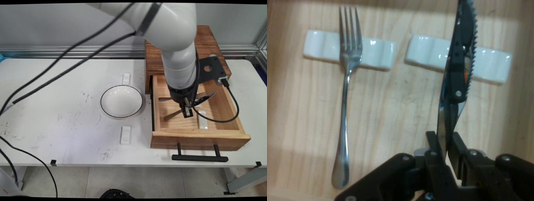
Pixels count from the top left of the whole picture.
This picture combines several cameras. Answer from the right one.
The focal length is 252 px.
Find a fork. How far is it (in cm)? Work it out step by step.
Pixel: (344, 105)
Endpoints: (343, 187), (351, 9)
Span in the image = √((351 - 343)² + (187 - 9)²) = 178 px
Real span ≈ 21.5 cm
Depth = focal length · real span / span in the image = 252 · 21.5 / 178 = 30.4 cm
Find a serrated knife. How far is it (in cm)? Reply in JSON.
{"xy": [459, 71], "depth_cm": 14.7}
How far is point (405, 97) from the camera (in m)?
0.298
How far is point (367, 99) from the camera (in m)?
0.305
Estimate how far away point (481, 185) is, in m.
0.106
